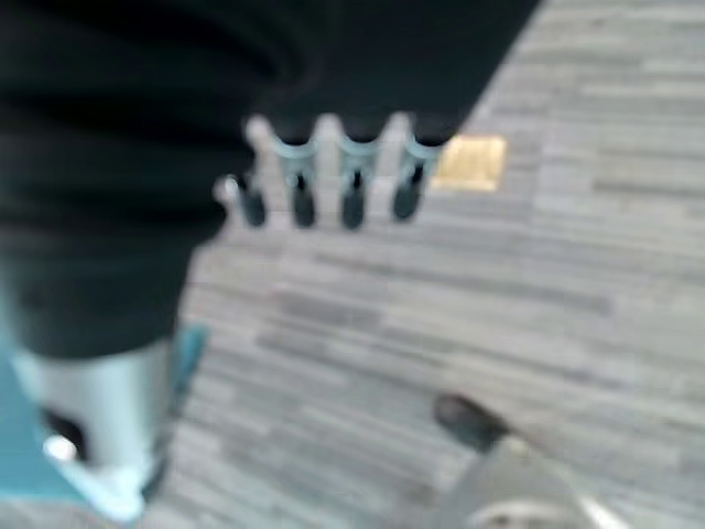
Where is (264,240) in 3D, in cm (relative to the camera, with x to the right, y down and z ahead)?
(-14.7, -8.4, 71.8)

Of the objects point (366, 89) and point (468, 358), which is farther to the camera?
point (468, 358)

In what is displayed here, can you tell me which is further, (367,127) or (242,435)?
(242,435)

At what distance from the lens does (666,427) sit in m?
0.474

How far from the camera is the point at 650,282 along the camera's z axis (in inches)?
19.91

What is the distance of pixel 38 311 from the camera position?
0.105 m

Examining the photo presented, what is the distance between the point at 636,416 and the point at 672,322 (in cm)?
14.3

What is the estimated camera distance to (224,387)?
2.220 ft

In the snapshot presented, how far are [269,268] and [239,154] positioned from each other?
63.4 cm

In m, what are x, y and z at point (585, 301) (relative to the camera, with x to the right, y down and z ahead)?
(0.377, 0.030, 0.527)

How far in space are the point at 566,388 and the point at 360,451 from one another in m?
0.332

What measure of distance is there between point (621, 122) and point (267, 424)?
779 millimetres

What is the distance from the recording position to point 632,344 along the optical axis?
1.645 ft

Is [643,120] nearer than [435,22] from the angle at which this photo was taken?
No

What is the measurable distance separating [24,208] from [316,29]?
0.260 ft

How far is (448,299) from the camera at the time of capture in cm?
58.7

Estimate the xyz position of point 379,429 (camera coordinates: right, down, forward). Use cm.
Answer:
(7.3, 24.6, 58.0)

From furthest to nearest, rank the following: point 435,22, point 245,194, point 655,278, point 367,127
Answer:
point 655,278 > point 245,194 > point 367,127 > point 435,22

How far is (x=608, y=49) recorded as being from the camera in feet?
1.878

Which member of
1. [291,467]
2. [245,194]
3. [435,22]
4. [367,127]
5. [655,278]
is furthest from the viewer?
[291,467]

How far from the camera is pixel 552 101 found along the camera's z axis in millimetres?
585

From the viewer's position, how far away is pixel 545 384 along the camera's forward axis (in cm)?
52.5

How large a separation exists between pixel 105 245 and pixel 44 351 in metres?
0.056
